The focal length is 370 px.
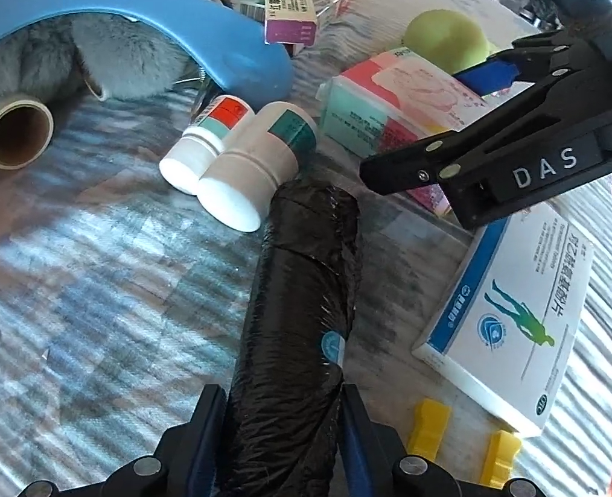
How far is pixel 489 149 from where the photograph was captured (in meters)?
0.095

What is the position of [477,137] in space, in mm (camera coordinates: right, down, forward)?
(57, -38, 111)

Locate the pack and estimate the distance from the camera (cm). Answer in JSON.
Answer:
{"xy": [385, 110], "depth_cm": 16.4}

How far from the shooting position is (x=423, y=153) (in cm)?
12.9

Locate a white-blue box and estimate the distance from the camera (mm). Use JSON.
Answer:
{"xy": [518, 309], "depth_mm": 146}

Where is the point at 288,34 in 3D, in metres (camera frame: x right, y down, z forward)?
(-0.008, -0.123, 0.186)

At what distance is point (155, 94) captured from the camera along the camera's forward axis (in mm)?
195

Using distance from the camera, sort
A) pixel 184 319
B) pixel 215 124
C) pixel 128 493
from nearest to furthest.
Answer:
pixel 128 493 < pixel 184 319 < pixel 215 124

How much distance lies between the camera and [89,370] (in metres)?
0.126

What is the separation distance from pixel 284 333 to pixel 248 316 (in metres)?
0.017

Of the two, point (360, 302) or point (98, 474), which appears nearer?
point (98, 474)

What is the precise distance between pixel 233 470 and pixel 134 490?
1.27 inches

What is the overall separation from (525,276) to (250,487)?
0.493ft

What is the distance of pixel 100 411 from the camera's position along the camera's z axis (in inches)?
4.66

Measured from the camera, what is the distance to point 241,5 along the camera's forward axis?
0.732 feet

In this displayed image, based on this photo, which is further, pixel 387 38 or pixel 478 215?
pixel 387 38

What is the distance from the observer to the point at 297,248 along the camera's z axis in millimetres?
129

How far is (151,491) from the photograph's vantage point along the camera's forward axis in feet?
0.199

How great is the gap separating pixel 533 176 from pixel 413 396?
3.87 inches
